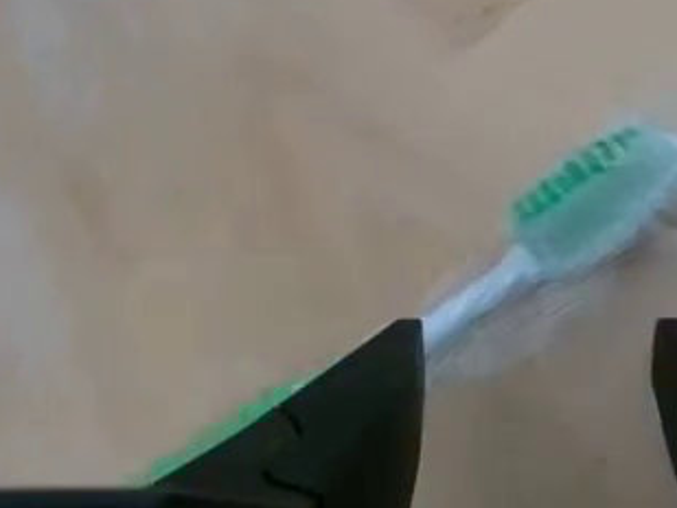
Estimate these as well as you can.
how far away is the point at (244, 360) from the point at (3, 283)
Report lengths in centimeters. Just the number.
8.1

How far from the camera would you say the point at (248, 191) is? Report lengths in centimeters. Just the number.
16.0

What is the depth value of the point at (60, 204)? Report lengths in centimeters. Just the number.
19.3

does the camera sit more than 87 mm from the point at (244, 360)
yes

